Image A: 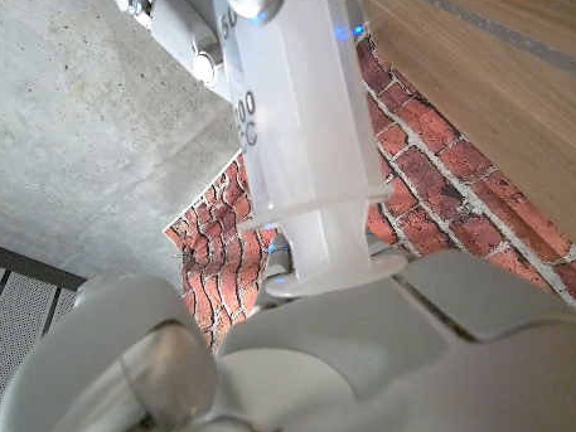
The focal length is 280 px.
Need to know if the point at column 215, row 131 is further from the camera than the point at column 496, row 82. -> yes
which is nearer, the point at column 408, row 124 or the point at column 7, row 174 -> the point at column 408, row 124
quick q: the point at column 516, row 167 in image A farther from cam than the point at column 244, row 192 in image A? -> no
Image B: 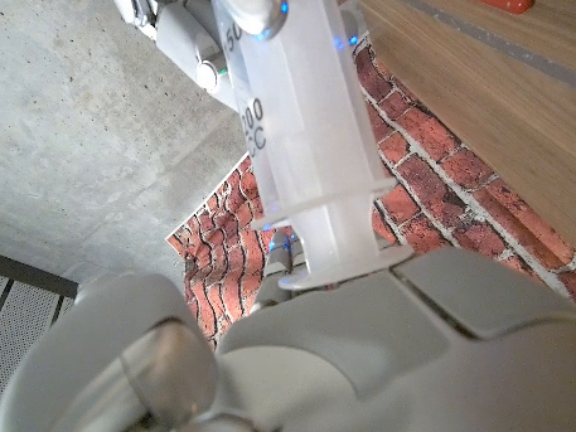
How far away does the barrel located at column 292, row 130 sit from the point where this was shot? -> 10.0 centimetres
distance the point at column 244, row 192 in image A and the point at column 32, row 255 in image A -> 100.6 centimetres
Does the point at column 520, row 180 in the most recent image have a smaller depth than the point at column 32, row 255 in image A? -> yes
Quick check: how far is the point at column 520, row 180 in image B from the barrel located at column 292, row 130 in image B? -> 54.4 centimetres
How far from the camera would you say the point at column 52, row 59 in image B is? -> 68.0 centimetres
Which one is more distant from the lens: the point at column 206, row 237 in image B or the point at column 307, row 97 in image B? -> the point at column 206, row 237 in image B
